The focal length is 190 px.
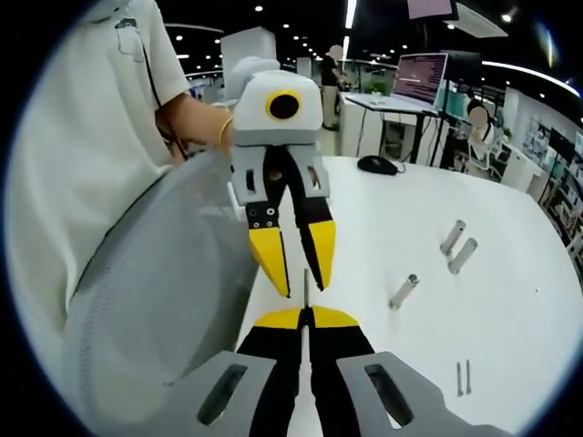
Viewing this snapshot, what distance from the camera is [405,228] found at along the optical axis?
314 millimetres

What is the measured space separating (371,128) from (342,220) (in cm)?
182.9

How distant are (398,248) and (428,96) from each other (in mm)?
582

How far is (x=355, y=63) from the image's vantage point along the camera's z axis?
145.25 inches

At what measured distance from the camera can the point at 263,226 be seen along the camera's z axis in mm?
128

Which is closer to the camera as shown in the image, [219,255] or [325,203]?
[325,203]

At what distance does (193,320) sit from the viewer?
0.620ft

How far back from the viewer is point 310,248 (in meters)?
0.137

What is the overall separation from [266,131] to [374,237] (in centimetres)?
24.0

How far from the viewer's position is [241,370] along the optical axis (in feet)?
0.161

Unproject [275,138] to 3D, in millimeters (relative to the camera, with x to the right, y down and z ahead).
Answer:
(-22, -72, 154)

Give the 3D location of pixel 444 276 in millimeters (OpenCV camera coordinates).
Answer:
(222, 84, 232)

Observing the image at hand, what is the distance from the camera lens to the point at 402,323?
0.191m

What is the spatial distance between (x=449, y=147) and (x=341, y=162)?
6.747 ft

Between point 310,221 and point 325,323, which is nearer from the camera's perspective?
point 325,323

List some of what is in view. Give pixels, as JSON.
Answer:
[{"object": "cotter pin", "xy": [305, 281]}]

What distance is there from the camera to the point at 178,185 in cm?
20.3

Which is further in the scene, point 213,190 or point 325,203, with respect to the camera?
point 213,190
